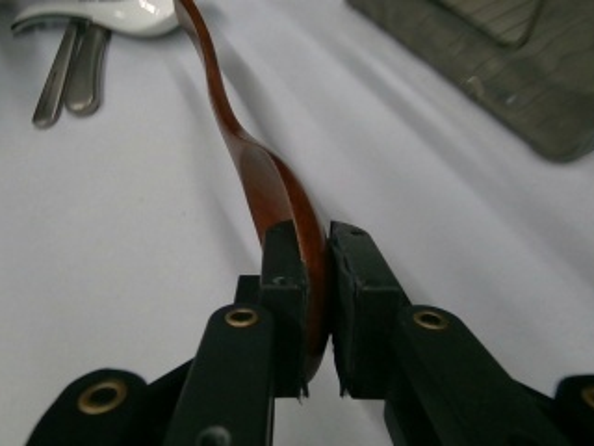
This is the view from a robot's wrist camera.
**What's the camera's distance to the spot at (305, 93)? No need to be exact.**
The camera is 19 cm from the spot at (305, 93).

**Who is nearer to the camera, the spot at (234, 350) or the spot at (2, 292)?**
Closer: the spot at (234, 350)

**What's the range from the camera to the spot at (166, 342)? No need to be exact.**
Its depth is about 14 cm.

